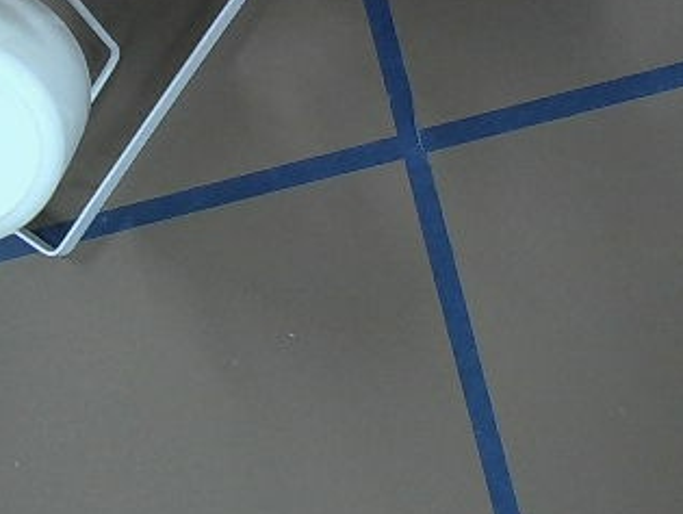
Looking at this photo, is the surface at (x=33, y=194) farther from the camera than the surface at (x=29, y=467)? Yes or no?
No
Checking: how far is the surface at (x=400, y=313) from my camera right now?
418 mm
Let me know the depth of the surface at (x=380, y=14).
418 mm
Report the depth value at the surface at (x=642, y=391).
412 mm
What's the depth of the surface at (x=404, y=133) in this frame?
417 mm
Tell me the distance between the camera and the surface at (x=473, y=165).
416 mm
